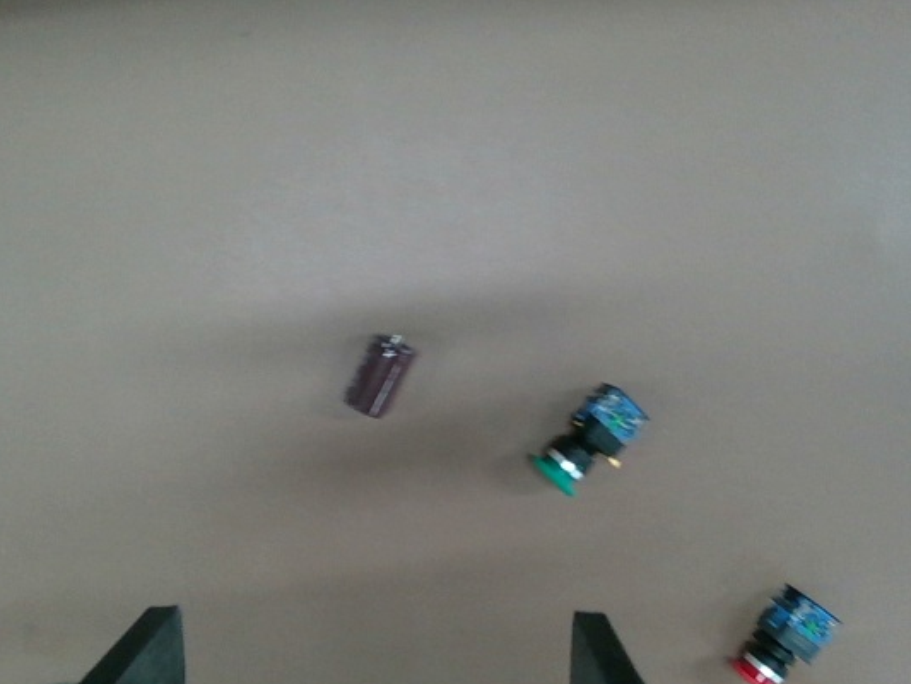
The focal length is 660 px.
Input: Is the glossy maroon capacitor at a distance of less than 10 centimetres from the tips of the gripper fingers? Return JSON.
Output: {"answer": false}
